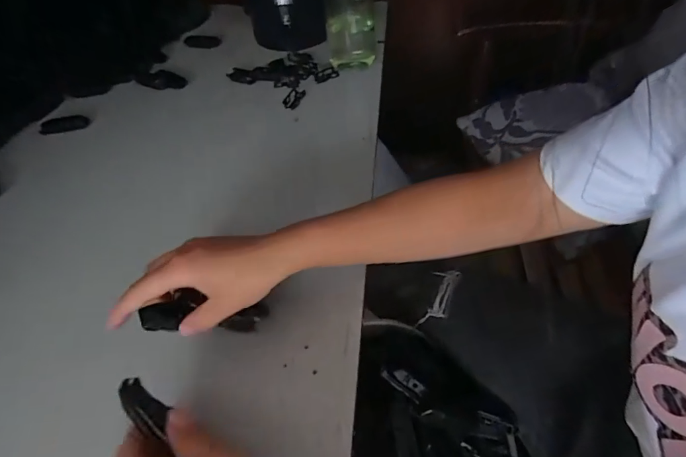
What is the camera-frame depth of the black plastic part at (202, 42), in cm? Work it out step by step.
Edge pixels: (183, 40), (221, 42)
True size across the view ≈ 7.1 cm
Apparent size = √((221 − 183)² + (42 − 40)²) = 38 px
Focal length ≈ 410 px
Distance = focal length × true size ÷ apparent size = 410 × 7.1 ÷ 38 = 76.6 cm
